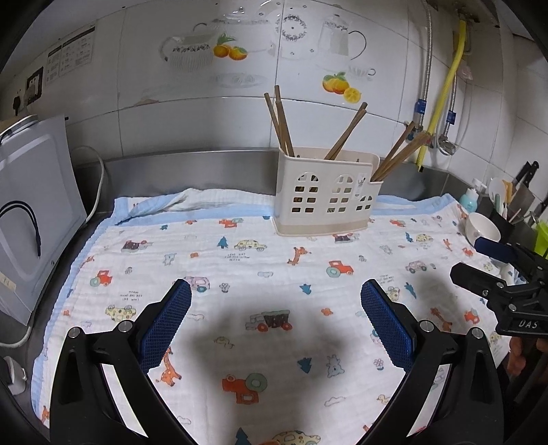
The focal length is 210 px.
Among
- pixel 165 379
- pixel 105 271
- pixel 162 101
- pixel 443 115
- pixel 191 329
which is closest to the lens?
pixel 165 379

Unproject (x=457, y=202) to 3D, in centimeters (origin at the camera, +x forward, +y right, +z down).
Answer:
(45.4, 54.1, -5.6)

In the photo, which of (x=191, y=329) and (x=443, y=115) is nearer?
(x=191, y=329)

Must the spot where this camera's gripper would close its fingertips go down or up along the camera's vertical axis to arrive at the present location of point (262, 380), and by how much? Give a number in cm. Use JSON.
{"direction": "down", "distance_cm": 12.5}

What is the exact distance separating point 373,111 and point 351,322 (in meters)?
0.455

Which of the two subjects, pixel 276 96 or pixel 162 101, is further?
pixel 162 101

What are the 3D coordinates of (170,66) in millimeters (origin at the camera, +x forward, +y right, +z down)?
(283, -201, -296)

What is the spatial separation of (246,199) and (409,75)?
52.9 centimetres

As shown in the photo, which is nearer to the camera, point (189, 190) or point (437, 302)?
point (437, 302)

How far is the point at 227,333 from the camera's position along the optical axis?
0.209m

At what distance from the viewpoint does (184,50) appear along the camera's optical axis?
0.271 m

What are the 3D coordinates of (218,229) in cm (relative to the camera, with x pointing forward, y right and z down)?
(36.3, -10.3, 1.3)

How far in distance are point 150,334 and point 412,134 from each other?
0.635 metres

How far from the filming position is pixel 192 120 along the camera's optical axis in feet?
1.182

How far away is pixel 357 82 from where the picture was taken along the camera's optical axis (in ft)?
1.221

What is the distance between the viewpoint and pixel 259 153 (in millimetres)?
403

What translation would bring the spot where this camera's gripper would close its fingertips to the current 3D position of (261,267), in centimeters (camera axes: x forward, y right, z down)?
(16.8, -2.1, 3.2)

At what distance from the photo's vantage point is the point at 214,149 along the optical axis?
391mm

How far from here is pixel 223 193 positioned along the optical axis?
41.1 cm

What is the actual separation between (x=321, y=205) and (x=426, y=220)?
0.349m

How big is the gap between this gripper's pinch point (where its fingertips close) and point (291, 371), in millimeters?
130

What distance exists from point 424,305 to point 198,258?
0.356 metres

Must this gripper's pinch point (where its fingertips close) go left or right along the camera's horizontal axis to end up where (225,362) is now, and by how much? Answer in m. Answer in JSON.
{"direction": "left", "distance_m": 0.053}

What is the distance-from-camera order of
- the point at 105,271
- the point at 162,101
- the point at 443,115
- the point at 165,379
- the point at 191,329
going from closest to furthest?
the point at 165,379, the point at 191,329, the point at 105,271, the point at 162,101, the point at 443,115

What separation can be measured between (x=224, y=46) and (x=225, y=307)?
440 millimetres

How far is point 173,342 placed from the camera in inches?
7.32

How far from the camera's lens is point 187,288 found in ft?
0.342
